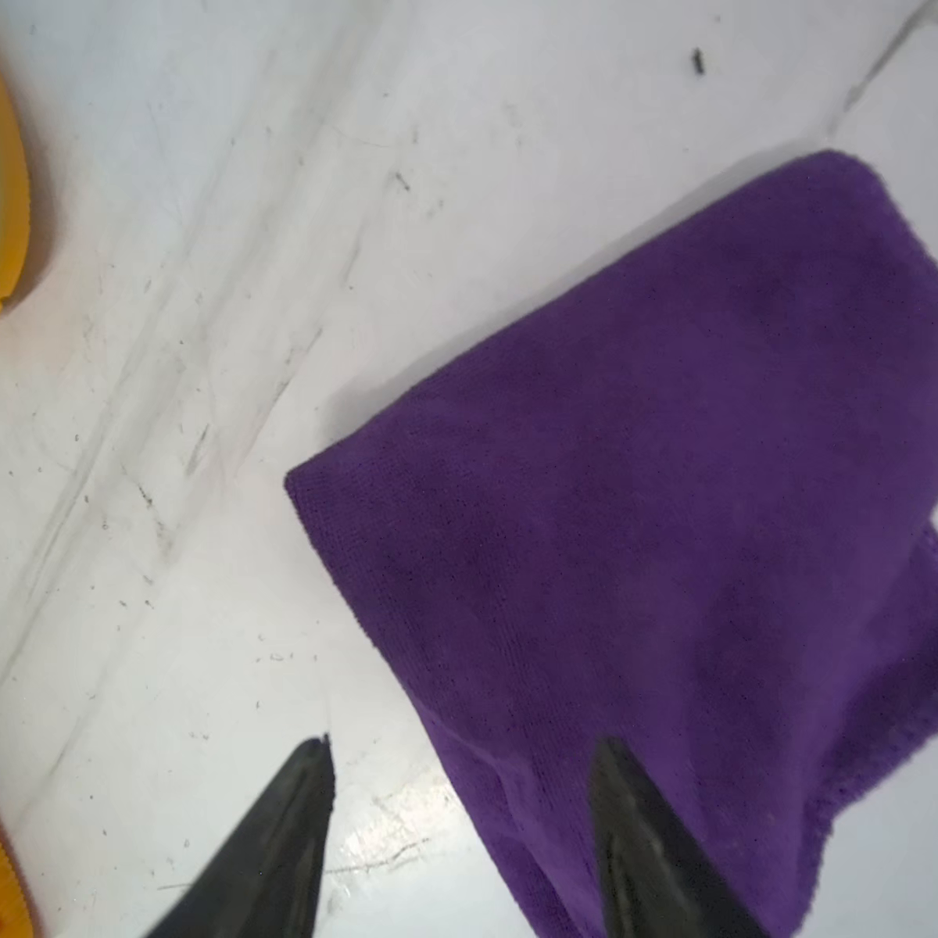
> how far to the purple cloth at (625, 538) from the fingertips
The fingertips are 58 mm from the purple cloth at (625, 538).
